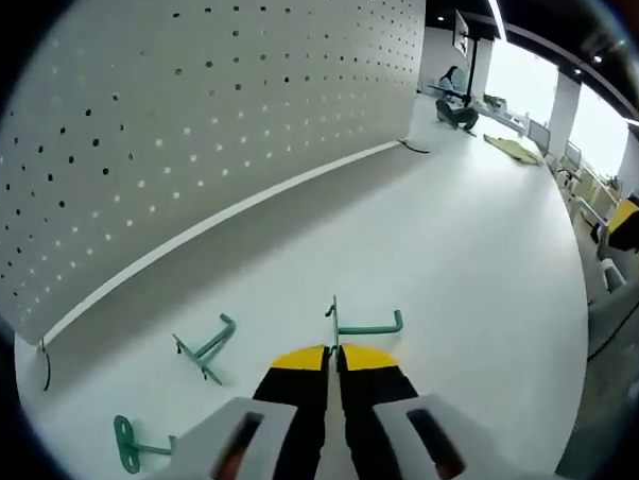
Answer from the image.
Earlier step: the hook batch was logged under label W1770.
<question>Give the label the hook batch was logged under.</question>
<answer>W1770</answer>
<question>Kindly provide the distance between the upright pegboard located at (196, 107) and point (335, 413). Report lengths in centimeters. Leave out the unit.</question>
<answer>23.6</answer>
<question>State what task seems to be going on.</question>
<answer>The gripper seems to be picking up a green hook, perhaps to hang it on the pegboard.</answer>
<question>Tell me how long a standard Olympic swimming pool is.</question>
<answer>A standard Olympic swimming pool is 50 metres long.</answer>
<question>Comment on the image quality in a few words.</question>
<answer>Wide-angle distortion, slightly soft, with overexposed windows.</answer>
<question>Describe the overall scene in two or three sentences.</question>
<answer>A gripper with black and yellow fingertips reaches over a white table where small green metal hooks lie. A white board full of holes stands along the left side. Behind it is an office-like room with bright windows and monitors.</answer>
